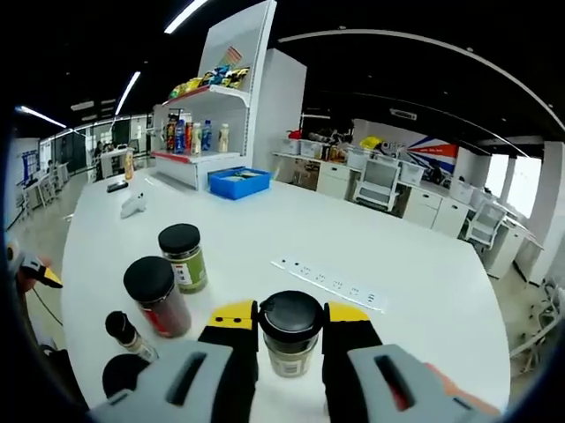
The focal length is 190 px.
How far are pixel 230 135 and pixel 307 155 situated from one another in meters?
1.60

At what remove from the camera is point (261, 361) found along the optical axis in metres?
0.22

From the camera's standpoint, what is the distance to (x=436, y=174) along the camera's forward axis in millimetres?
4885

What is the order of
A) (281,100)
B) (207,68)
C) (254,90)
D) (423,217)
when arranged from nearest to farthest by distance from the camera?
(254,90) < (207,68) < (423,217) < (281,100)

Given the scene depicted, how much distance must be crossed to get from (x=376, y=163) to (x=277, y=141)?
1.70 meters

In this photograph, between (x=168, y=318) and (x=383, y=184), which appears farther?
(x=383, y=184)

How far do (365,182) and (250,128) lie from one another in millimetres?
1562

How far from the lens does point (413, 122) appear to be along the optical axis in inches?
174.72

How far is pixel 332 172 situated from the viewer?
2.28 m

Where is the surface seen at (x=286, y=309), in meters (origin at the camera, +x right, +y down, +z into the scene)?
(-0.003, 0.055, 0.094)

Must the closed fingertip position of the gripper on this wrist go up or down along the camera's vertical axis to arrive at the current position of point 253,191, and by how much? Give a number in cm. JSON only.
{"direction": "up", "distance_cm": 15.5}

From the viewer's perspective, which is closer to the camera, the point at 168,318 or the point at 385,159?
the point at 168,318

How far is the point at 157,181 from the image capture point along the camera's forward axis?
0.95 m

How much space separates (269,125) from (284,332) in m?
2.95

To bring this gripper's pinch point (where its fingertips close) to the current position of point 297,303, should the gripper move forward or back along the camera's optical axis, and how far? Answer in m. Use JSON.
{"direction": "back", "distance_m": 0.029}

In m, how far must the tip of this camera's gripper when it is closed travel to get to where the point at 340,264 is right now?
0.37

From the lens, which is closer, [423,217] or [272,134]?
[423,217]

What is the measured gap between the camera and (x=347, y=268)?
0.45 m

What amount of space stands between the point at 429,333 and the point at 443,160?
271.63 inches

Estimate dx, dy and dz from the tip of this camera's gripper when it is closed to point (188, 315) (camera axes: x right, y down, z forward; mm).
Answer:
(-190, 123, 121)

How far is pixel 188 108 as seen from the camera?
104.5 cm

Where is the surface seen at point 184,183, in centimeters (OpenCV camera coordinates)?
(-62.5, -16.7, 95.3)

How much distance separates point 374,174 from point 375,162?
0.14 metres

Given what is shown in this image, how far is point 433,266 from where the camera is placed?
46.4cm

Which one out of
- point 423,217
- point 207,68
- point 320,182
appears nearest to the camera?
point 207,68

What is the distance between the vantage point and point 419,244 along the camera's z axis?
592mm

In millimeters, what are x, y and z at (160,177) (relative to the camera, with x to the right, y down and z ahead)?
(-913, -241, 1041)
